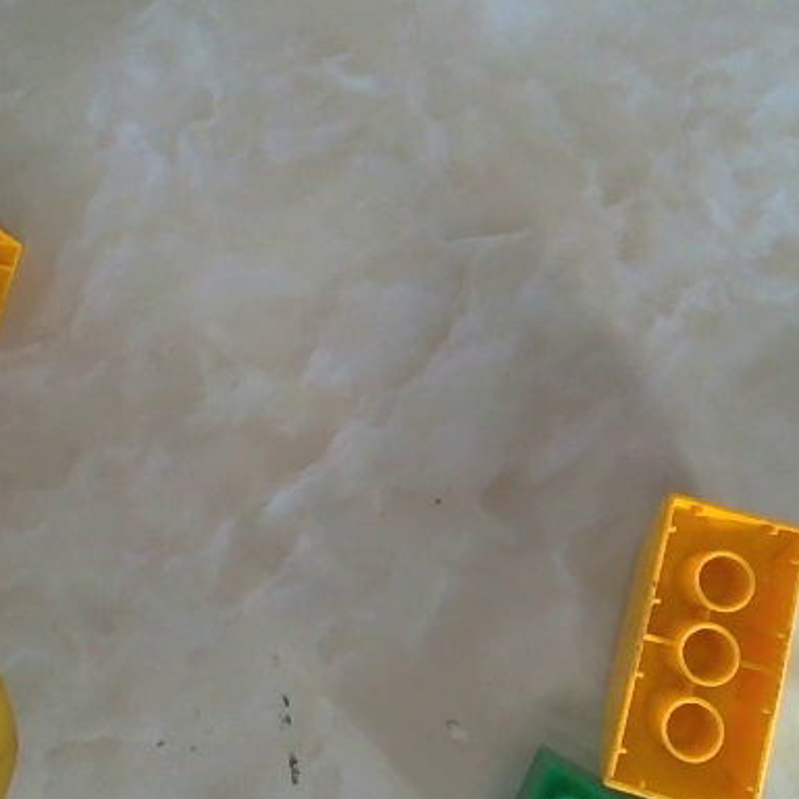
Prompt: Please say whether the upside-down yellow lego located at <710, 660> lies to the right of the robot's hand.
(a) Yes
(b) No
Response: (a) Yes

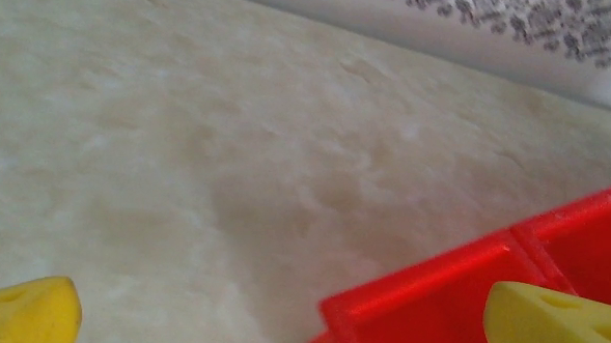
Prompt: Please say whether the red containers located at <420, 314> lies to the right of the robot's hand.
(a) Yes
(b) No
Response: (a) Yes

